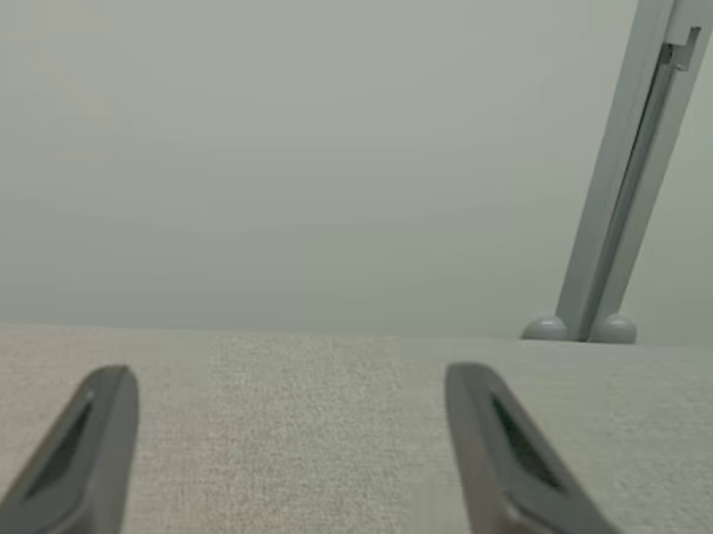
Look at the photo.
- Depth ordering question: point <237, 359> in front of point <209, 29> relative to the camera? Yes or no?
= Yes.
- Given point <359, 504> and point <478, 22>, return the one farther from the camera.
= point <478, 22>
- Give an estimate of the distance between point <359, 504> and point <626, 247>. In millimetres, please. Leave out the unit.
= 531
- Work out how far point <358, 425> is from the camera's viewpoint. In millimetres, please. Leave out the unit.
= 321
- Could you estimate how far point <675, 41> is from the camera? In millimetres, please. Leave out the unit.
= 662
